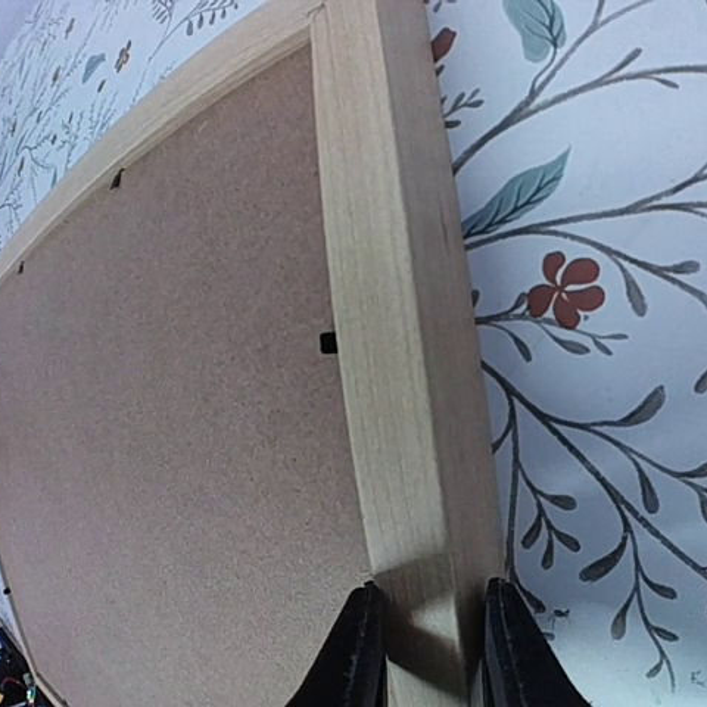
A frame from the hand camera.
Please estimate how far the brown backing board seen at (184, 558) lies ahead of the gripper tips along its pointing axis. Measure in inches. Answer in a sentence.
Ignoring sideways offset, the brown backing board seen at (184, 558) is ahead of the fingertips along the gripper's axis by 1.6 in.
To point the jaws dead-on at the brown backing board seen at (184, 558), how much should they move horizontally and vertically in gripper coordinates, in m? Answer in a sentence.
The sideways and vertical offset from the gripper's axis to the brown backing board seen at (184, 558) is 0.084 m left and 0.039 m down.
